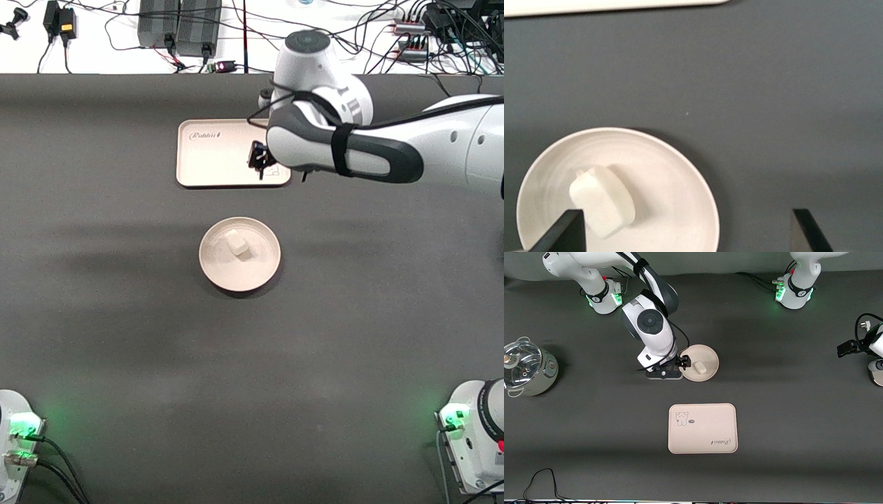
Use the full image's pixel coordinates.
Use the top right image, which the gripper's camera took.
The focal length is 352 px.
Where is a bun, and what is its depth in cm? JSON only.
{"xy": [602, 201], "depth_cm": 31.1}
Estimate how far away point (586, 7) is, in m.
0.33
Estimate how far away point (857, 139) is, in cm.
34.2
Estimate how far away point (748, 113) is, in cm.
34.2
